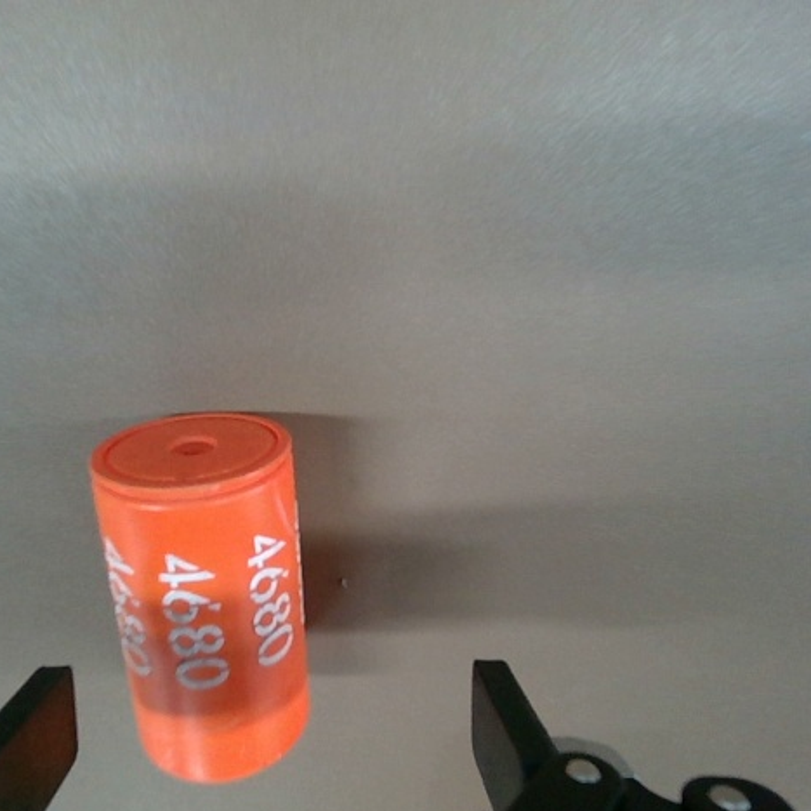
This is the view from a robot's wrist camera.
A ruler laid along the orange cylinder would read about 3.5 inches.
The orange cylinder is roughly 1.7 inches across.
